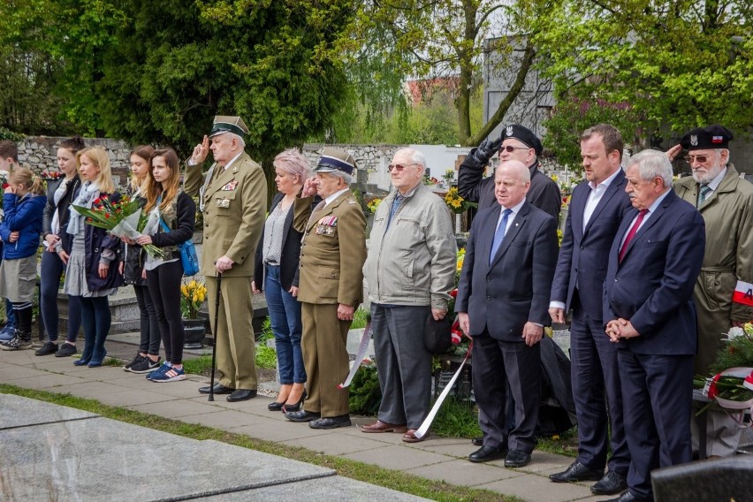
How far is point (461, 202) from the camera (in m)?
9.836
